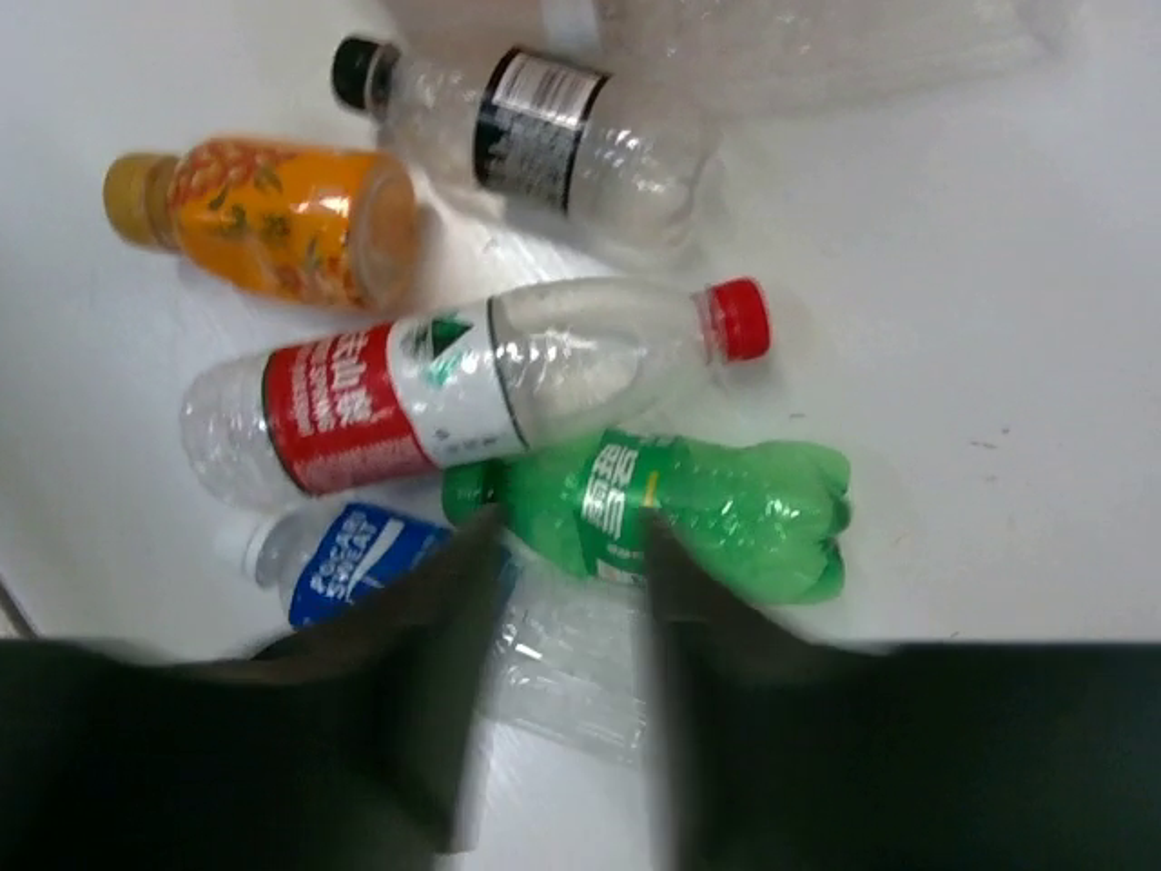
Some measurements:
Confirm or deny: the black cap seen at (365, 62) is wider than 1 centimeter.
Yes.
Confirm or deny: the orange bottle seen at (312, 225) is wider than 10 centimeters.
No.
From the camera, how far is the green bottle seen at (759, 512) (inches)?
9.8 inches.
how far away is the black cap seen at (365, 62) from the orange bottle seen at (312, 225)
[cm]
7.6 centimeters.
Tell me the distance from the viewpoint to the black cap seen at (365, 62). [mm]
282 millimeters.
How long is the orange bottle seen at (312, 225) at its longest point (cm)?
12.6 centimeters.
